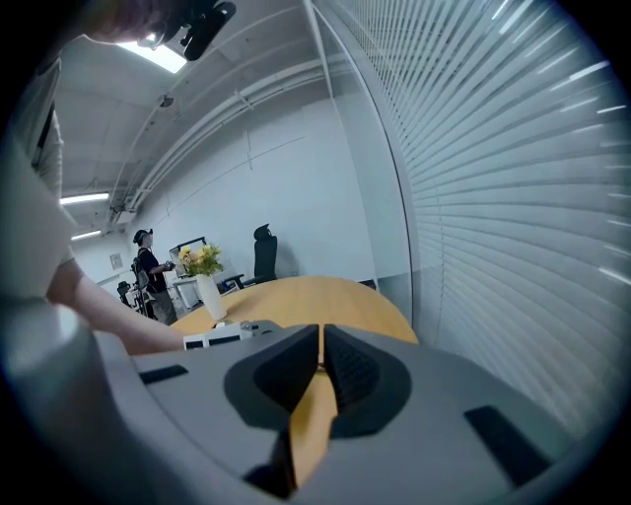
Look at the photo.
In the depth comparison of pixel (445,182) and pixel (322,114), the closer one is pixel (445,182).
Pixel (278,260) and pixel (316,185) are 1.2 m apart.
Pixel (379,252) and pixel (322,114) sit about 1.9 m from each other.
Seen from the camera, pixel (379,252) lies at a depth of 1.2 m.
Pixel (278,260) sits 2.2 m from the camera.
